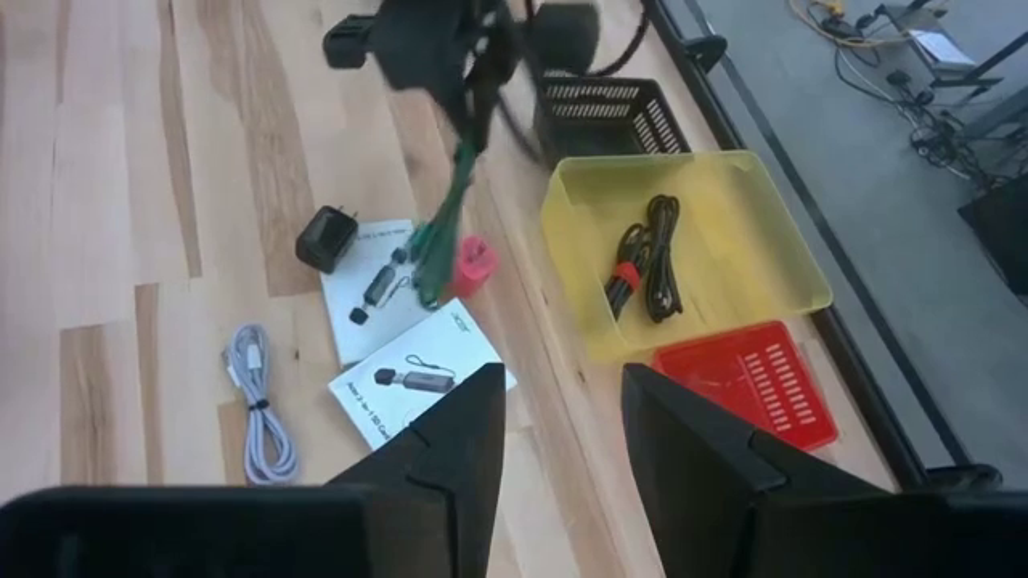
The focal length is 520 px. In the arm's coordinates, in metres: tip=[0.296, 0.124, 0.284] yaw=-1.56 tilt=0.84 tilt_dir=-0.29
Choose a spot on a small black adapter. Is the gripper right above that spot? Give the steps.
Small black adapter: pixel (326, 238)
Spot straight below the gripper: (398, 486)
Offset right in the picture ≈ -0.073 m
Offset up in the picture ≈ 0.169 m
Picture right, in the arm's axes = (cos(yaw), sin(yaw)) = (cos(-1.56), sin(-1.56)) = (0.011, -1.000)
Picture up, in the arm's axes = (-sin(yaw), cos(yaw)) = (1.000, 0.011)
Move = offset right × picture right + offset up × picture up = -0.073 × (0.011, -1.000) + 0.169 × (1.000, 0.011) = (0.168, 0.075) m
Goal = tip + move = (0.296, 0.124) + (0.168, 0.075) = (0.464, 0.199) m
Length of the move = √(0.168² + 0.075²) = 0.184 m
Lined up (within 0.02 m)? 0.184 ≥ 0.02, so no
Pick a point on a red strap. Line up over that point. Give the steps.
Red strap: pixel (627, 272)
Spot straight below the gripper: (398, 486)
Offset right in the picture ≈ 0.187 m
Offset up in the picture ≈ 0.190 m
Picture right, in the arm's axes = (cos(yaw), sin(yaw)) = (cos(-1.56), sin(-1.56)) = (0.011, -1.000)
Picture up, in the arm's axes = (-sin(yaw), cos(yaw)) = (1.000, 0.011)
Move = offset right × picture right + offset up × picture up = 0.187 × (0.011, -1.000) + 0.190 × (1.000, 0.011) = (0.192, -0.185) m
Goal = tip + move = (0.296, 0.124) + (0.192, -0.185) = (0.488, -0.061) m
Length of the move = √(0.192² + (-0.185)²) = 0.267 m
Lined up already (within 0.02 m)? 0.267 ≥ 0.02, so no
